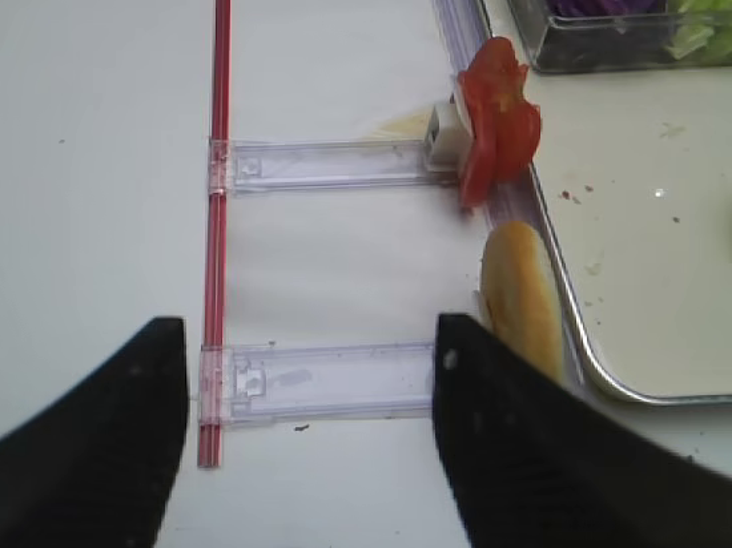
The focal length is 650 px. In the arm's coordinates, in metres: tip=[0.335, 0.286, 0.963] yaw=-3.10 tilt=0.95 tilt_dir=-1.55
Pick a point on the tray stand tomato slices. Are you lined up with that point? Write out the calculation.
Tray stand tomato slices: at (495, 123)
Where the gripper would land if it went straight down: (295, 525)
Offset right in the image ≈ 0.109 m
Offset up in the image ≈ 0.198 m
Image right, in the arm's axes = (cos(yaw), sin(yaw)) = (cos(-3.10), sin(-3.10)) = (-0.999, -0.042)
Image up, in the arm's axes = (-sin(yaw), cos(yaw)) = (0.042, -0.999)
Move = offset right · image right + offset up · image up = 0.109 · (-0.999, -0.042) + 0.198 · (0.042, -0.999) = (-0.101, -0.202) m
Goal = tip + move = (0.335, 0.286) + (-0.101, -0.202) = (0.234, 0.084) m
Distance to move = √((-0.101)² + (-0.202)²) = 0.226 m
Lined up (within 0.02 m)? 0.226 ≥ 0.02, so no
